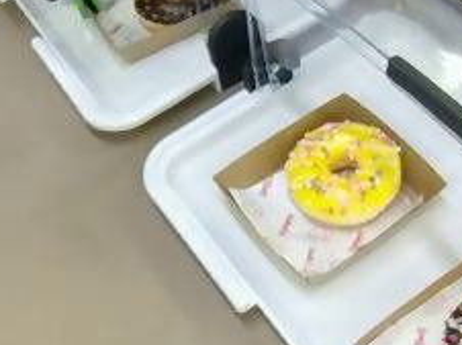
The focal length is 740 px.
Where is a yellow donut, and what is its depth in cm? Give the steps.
Position in the image: (342, 170)
Edges: (287, 173), (399, 173)
Span in pixels = 399 - 287 = 112 px
Physical span: about 9.1 cm
Depth = focal length * physical span / span in pixels = 740 * 9.1 / 112 = 60.1 cm
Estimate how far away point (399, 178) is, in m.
0.569
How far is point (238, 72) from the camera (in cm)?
66.7
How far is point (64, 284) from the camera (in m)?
0.628
